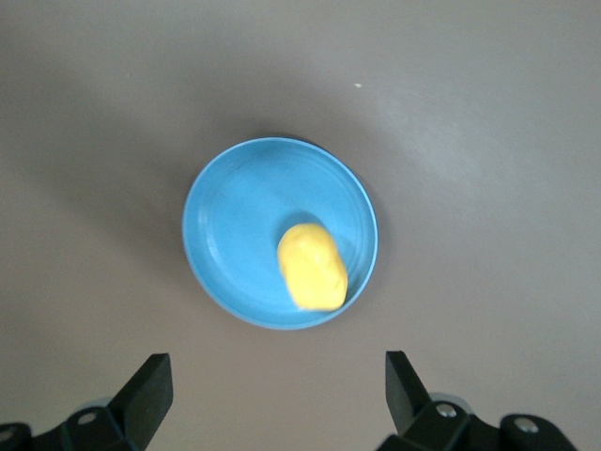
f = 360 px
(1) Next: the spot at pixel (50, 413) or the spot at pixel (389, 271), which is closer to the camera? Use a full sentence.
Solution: From the camera's viewpoint, the closer of the spot at pixel (50, 413) and the spot at pixel (389, 271) is the spot at pixel (389, 271).
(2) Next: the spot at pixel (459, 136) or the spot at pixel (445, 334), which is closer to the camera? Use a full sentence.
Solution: From the camera's viewpoint, the closer of the spot at pixel (459, 136) and the spot at pixel (445, 334) is the spot at pixel (459, 136).
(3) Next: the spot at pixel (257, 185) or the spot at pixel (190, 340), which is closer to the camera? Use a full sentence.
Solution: From the camera's viewpoint, the closer of the spot at pixel (257, 185) and the spot at pixel (190, 340) is the spot at pixel (257, 185).
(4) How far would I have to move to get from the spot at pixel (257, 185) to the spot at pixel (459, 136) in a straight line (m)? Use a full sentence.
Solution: The segment joining the spot at pixel (257, 185) and the spot at pixel (459, 136) has a length of 0.20 m.
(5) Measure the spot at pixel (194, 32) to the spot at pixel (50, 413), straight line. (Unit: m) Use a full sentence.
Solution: A string stretched from the spot at pixel (194, 32) to the spot at pixel (50, 413) would measure 0.54 m.
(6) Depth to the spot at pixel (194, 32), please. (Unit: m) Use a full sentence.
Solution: The camera depth at the spot at pixel (194, 32) is 0.35 m.
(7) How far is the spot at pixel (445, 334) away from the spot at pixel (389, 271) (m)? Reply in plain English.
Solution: Straight-line distance, the spot at pixel (445, 334) to the spot at pixel (389, 271): 0.09 m.
